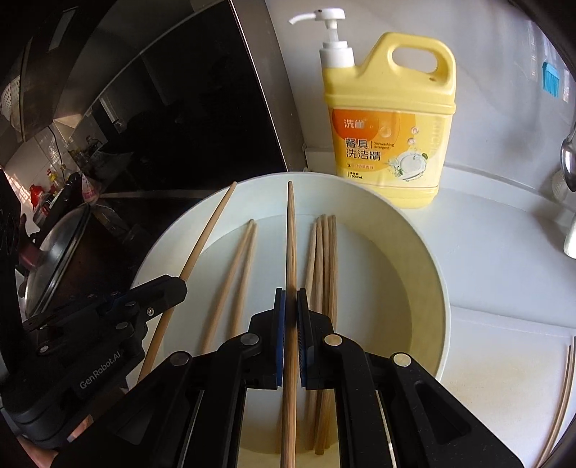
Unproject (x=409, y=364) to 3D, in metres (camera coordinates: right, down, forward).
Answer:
(0.041, 0.041, 0.060)

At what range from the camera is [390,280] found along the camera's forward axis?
0.20 metres

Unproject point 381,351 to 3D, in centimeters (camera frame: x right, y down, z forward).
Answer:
(7.8, 8.9, 16.1)

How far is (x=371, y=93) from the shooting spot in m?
0.16

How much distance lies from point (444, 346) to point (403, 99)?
0.20 m

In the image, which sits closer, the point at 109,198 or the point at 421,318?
the point at 421,318

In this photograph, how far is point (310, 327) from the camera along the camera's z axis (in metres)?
0.09

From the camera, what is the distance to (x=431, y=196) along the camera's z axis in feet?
0.78

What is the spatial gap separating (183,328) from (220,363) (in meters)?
0.18

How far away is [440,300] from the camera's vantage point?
124mm

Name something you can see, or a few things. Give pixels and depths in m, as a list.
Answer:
- yellow bottle (389, 119): 0.171 m

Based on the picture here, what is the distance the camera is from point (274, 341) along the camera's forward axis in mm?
80

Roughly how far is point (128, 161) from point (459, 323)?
65.3 cm

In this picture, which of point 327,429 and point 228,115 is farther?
point 228,115

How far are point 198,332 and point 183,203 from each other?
0.948ft

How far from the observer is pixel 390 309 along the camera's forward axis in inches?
7.07

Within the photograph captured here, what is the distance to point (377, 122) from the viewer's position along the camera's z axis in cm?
17.9

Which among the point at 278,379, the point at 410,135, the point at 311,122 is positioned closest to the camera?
the point at 278,379
